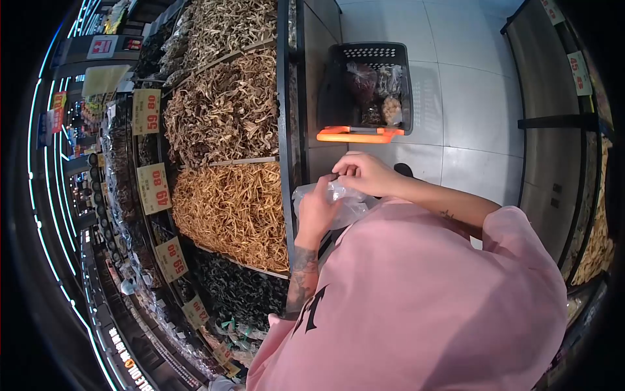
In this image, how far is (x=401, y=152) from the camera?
1.254 meters

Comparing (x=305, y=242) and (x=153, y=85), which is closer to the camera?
(x=305, y=242)

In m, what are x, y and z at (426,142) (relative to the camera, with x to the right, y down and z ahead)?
(0.731, -0.335, 1.174)

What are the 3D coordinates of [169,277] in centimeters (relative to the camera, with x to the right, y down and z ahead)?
(-75.7, 43.3, 73.8)

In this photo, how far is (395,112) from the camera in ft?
3.359

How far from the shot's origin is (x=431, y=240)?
8.41 inches

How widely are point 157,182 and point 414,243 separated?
3.179 feet

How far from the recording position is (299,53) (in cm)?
63.5

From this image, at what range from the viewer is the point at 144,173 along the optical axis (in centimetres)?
62.3

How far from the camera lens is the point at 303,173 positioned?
731mm

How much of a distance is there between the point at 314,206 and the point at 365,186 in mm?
110

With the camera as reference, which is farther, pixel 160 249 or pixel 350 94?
pixel 350 94

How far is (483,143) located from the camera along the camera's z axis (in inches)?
42.39

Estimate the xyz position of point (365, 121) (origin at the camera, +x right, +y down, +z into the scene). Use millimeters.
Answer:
(302, -450, 1188)

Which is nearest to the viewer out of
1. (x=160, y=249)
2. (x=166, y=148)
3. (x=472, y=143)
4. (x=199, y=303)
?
(x=160, y=249)

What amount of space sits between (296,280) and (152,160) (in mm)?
1165

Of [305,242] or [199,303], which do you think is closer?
[305,242]

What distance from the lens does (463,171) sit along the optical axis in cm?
113.8

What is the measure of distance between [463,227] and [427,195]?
110 millimetres

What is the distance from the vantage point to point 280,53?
51.7 cm

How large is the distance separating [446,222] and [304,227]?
0.285 m

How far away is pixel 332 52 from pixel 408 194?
2.769 feet

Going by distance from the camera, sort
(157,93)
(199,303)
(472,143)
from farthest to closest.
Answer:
1. (472,143)
2. (199,303)
3. (157,93)
